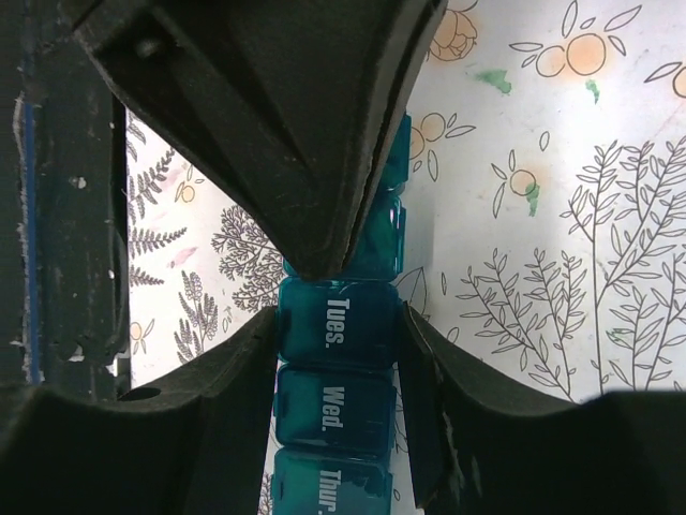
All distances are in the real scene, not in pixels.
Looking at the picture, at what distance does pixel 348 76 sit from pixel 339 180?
0.95 inches

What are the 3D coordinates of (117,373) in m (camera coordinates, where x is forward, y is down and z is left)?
(0.214, 0.057, 0.116)

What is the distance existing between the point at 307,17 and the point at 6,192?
24.7 centimetres

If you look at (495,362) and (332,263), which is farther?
(495,362)

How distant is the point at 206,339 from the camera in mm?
188

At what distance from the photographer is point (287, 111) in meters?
0.091

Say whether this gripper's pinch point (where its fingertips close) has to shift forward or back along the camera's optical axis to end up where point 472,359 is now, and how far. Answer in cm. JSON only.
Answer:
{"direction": "back", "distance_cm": 5.2}

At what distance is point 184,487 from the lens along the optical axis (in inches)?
2.48

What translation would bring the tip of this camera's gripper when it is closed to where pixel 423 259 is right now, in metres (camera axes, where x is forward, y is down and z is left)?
(0.002, -0.020, -0.030)

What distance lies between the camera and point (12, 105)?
0.236 metres

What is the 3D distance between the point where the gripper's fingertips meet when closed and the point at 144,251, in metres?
0.110

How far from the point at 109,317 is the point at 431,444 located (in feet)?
0.618

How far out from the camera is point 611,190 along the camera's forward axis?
0.128m

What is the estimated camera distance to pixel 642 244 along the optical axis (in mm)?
126

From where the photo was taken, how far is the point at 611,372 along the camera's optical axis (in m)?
0.130

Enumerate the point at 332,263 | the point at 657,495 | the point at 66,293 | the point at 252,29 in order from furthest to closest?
the point at 66,293 > the point at 332,263 > the point at 252,29 > the point at 657,495

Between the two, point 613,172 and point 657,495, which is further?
point 613,172

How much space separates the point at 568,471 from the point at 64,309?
0.836ft

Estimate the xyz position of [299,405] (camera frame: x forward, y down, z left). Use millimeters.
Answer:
(137, 47, 14)

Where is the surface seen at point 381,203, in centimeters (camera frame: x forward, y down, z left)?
(13.1, -1.8, -1.2)

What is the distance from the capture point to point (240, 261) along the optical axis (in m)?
0.180

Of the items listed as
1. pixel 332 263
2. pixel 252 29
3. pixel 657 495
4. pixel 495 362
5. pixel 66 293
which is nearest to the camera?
pixel 657 495

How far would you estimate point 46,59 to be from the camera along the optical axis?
22.7 centimetres

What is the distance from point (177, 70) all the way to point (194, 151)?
0.018 m

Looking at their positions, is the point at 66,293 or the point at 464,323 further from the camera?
the point at 66,293

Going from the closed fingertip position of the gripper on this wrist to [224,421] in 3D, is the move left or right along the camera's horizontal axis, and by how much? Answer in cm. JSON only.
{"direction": "left", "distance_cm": 2.0}

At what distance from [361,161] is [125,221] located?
162 mm
